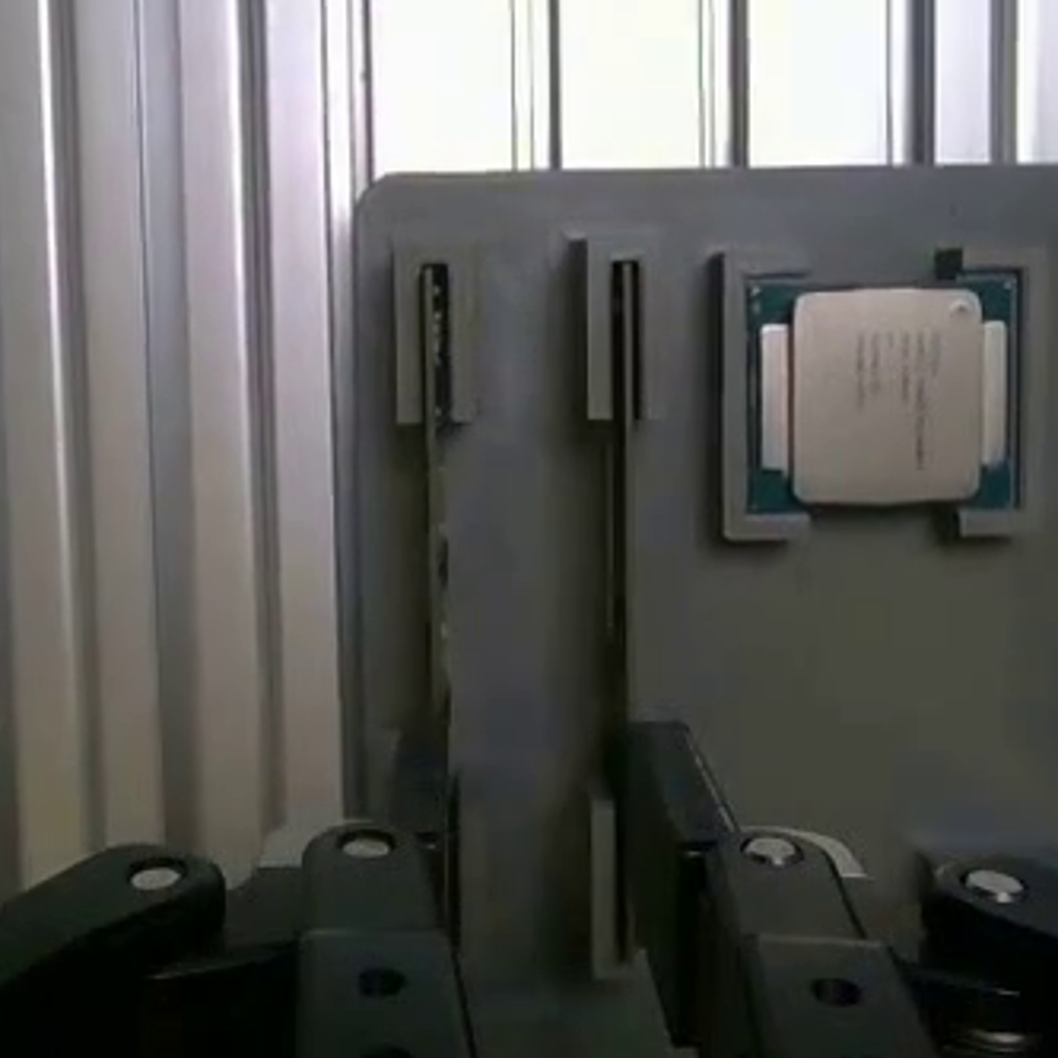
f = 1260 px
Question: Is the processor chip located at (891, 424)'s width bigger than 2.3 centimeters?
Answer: yes

